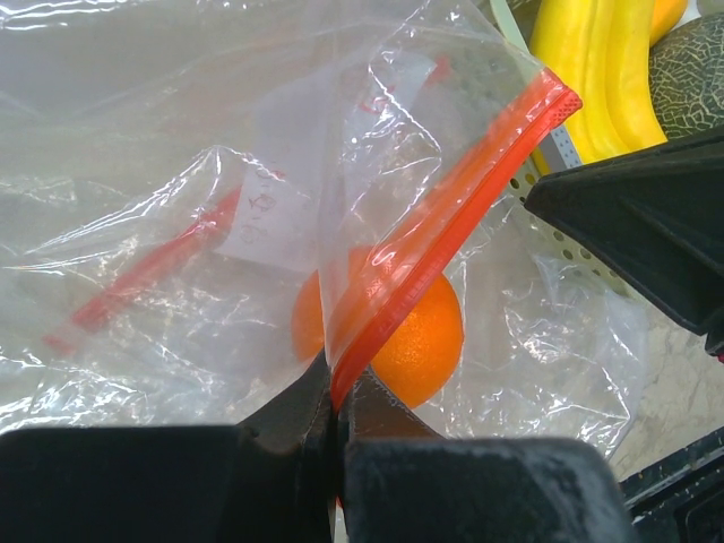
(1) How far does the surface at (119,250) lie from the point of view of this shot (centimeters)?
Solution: Approx. 22.9 cm
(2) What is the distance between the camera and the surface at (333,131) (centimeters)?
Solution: Approx. 27.5 cm
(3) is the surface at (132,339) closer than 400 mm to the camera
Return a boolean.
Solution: True
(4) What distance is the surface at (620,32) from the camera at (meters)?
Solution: Approx. 0.265 m
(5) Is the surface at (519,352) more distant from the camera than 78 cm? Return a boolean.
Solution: False
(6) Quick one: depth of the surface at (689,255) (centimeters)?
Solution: Approx. 15.4 cm
